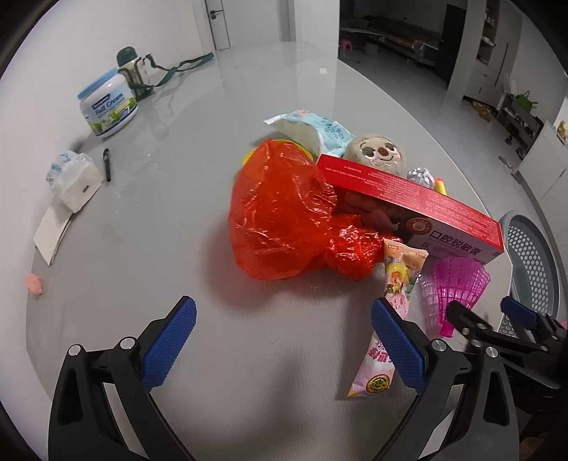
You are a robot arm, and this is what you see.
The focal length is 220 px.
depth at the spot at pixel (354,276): 162 mm.
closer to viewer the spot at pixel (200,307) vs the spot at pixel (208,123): The spot at pixel (200,307).
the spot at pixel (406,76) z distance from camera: 2215 mm.
